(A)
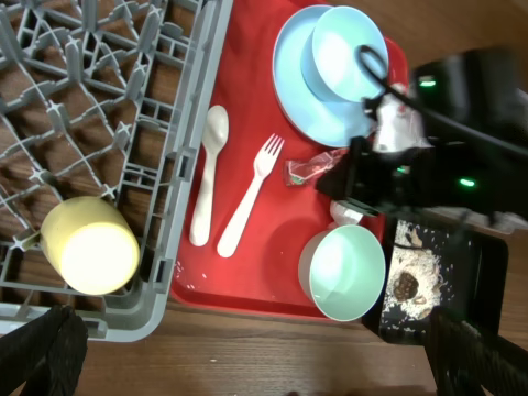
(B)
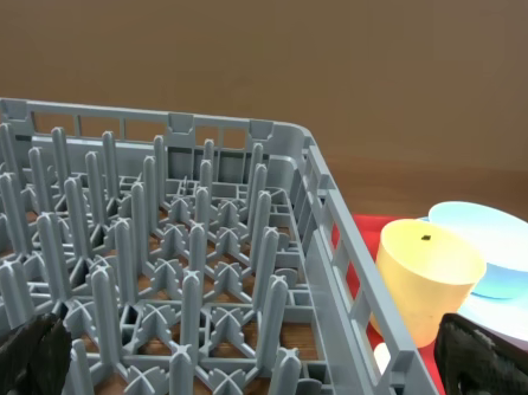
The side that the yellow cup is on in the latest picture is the right.
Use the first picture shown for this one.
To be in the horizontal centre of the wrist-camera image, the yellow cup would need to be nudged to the right.
